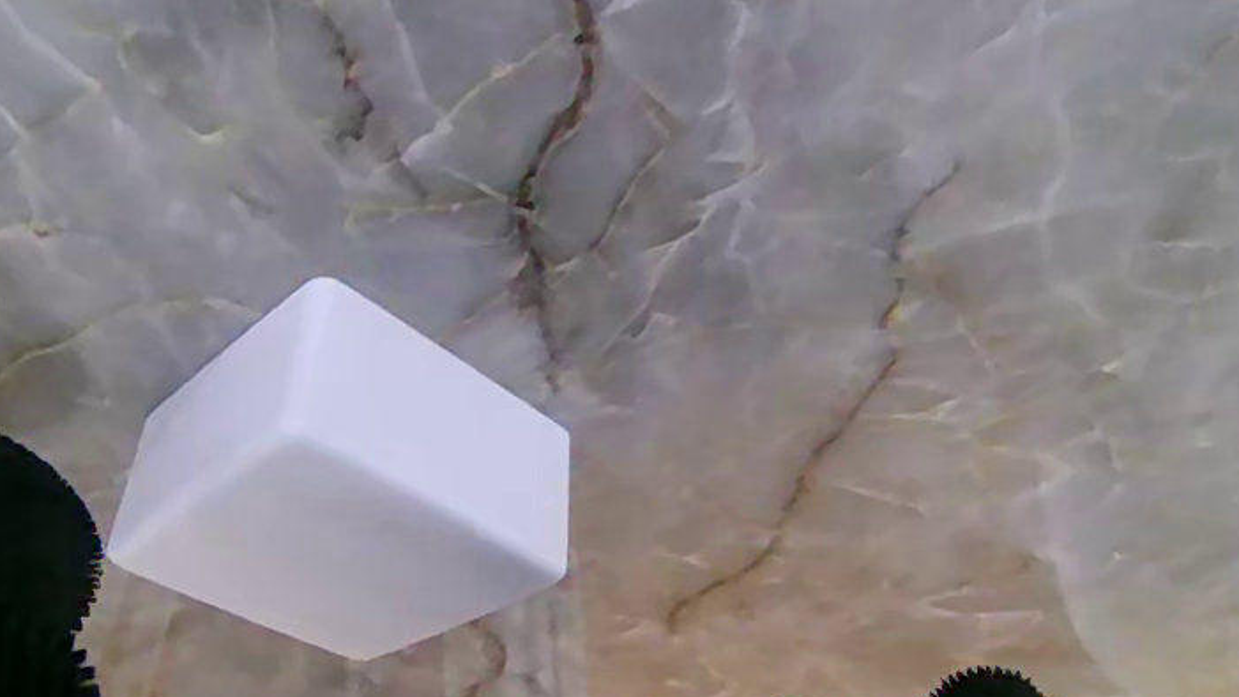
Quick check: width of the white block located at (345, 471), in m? Probably around 0.076 metres.
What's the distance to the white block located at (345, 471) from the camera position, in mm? Somewhere near 143 millimetres.
